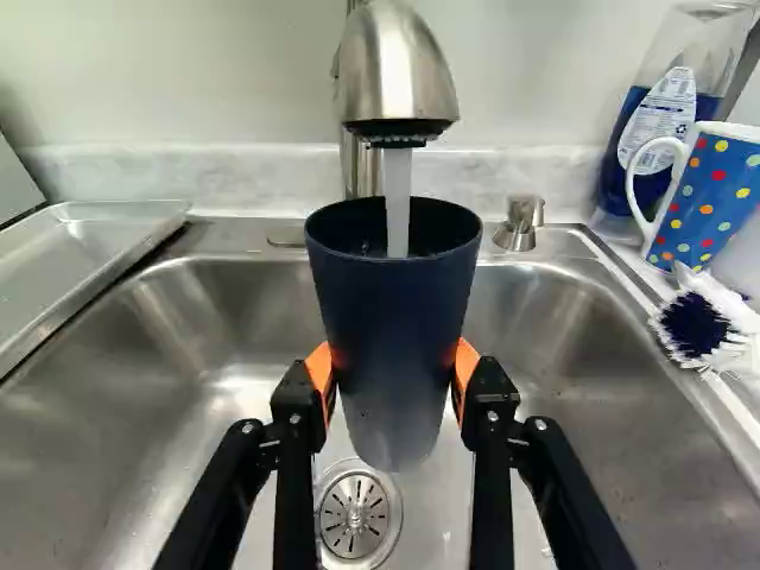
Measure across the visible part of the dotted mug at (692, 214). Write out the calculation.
Real span ≈ 14.3 cm
Edge pixels: (692, 126), (692, 267)
Span in pixels = 267 - 126 = 141 px
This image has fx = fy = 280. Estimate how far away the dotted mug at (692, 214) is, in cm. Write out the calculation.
Distance from the camera = focal length · real span / span in pixels = 280 · 14.3 / 141 = 28.4 cm
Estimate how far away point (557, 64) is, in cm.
33.5
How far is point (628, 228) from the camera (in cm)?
36.5
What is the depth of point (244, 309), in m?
0.389
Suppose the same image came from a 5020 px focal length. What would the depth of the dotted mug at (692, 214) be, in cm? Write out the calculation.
Distance from the camera = focal length · real span / span in pixels = 5020 · 14.3 / 141 = 509.1 cm
